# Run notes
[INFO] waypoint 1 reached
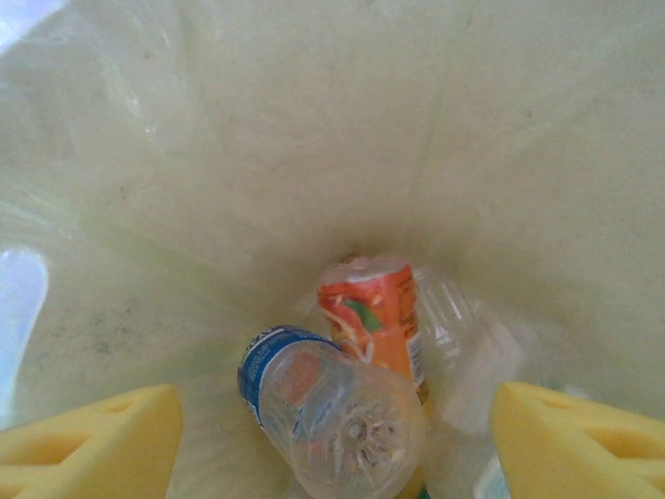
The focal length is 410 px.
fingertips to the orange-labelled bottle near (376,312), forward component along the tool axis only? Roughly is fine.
5 in
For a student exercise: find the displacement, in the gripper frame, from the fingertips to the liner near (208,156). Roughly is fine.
2 in left, 1 in up, 3 in forward
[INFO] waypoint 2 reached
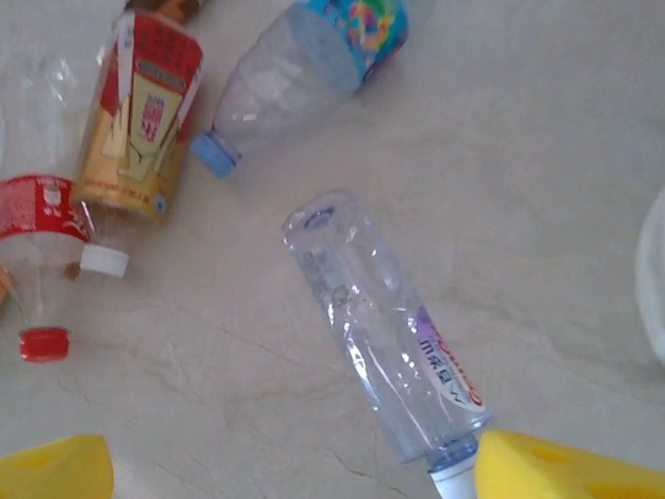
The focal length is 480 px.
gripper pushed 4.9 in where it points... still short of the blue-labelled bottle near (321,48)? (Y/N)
Y
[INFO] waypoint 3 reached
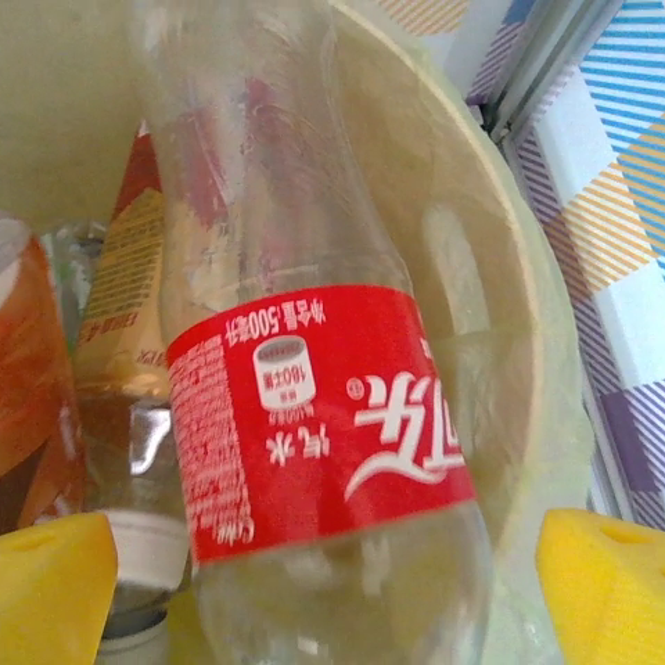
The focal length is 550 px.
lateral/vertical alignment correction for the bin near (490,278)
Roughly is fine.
2 in right, 1 in up
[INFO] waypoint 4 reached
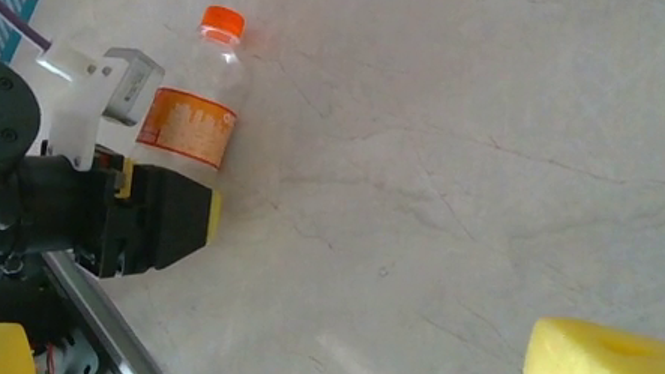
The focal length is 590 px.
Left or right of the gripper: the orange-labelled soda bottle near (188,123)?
Left
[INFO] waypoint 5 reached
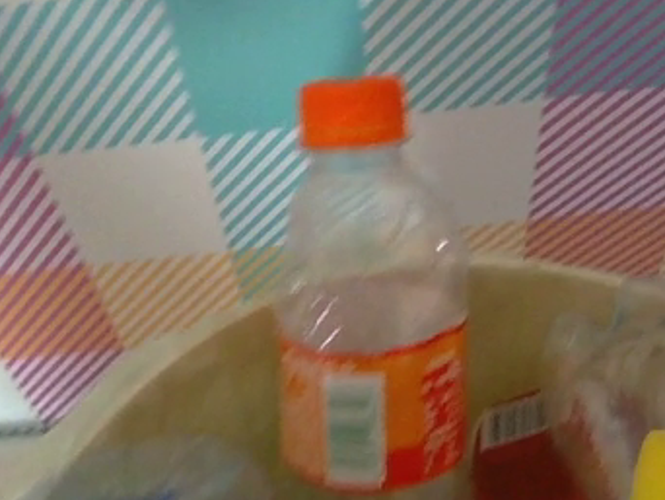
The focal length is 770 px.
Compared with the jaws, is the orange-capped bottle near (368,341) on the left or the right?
Right
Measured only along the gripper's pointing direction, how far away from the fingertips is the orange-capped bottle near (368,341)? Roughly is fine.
4 in
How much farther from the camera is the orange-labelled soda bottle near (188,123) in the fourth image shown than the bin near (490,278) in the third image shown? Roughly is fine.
9 in
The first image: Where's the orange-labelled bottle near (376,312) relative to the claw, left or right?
Right
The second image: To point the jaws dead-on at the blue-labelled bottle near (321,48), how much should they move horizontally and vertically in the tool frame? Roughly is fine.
1 in right, 3 in up
